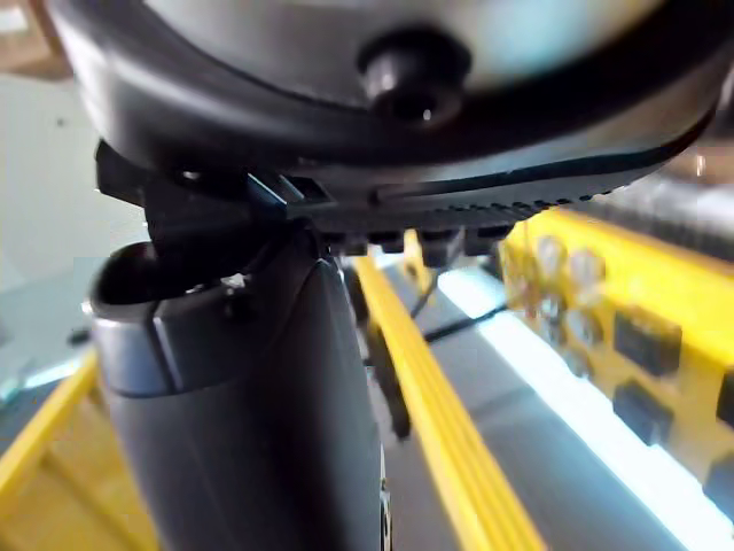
Given pixel [372, 215] and pixel [244, 199], return the one closer to the camera.
pixel [244, 199]
Given pixel [622, 179] and pixel [478, 88], return the one closer to the camera.
pixel [478, 88]
quick q: pixel [302, 257] under 3.1 centimeters from the cam? Yes or no?
No.
How far does pixel [342, 341] sit from pixel [372, 215]? (in centimetres) Just the number.
3.1
What is the direct line distance between pixel [302, 257] and pixel [478, 88]? (in centimetres) Just the number.
4.2
What distance is pixel [150, 207] from the camera at? (in centimetres) Just the number.
6.2
Need depth of pixel [342, 341] from the camera. (in centimetres) Just the number.
7.9
